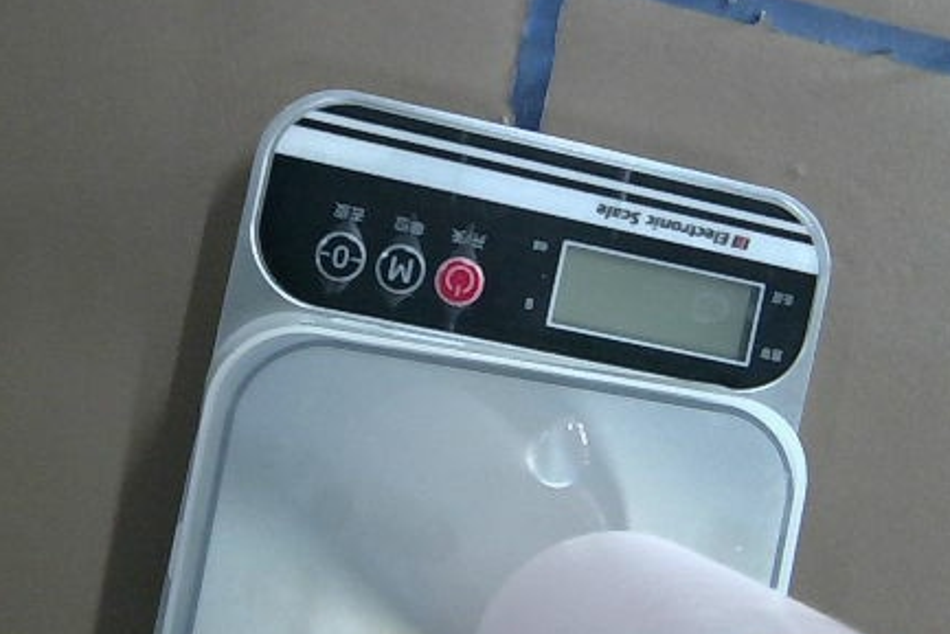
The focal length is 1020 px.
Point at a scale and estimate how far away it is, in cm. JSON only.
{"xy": [505, 343], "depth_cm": 24.7}
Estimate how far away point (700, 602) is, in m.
0.194
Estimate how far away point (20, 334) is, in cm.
24.6
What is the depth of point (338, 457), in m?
0.230
